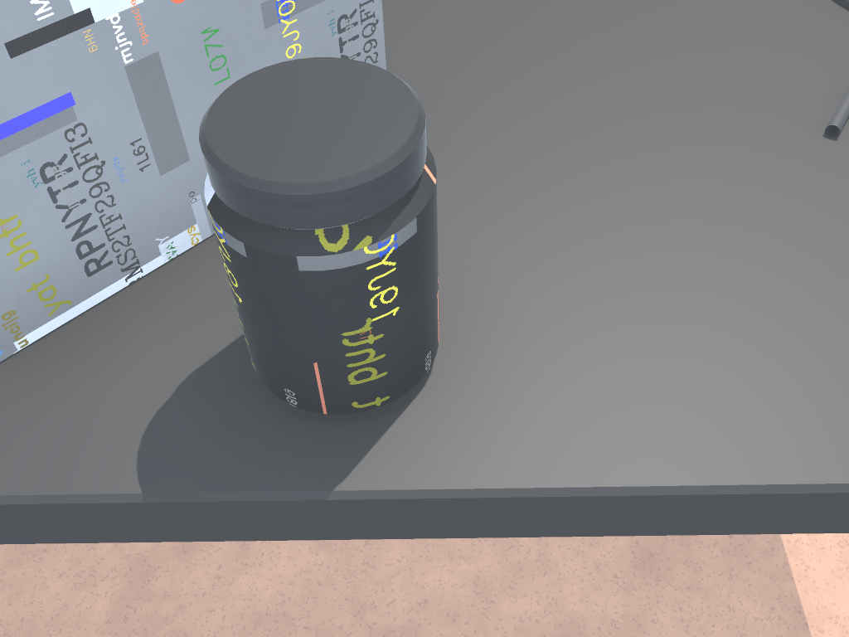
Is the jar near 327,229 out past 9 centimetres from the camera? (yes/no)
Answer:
Yes
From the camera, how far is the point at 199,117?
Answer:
The camera is 29.4 centimetres from the point at 199,117.
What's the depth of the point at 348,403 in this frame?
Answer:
I'd estimate 26.1 centimetres.
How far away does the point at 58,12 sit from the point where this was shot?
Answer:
23.9 centimetres.
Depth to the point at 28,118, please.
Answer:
25.0 centimetres.
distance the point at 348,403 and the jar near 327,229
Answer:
About 6.9 centimetres apart.
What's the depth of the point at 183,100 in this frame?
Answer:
The point at 183,100 sits about 28.6 centimetres away.
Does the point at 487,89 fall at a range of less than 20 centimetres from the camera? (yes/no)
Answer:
No
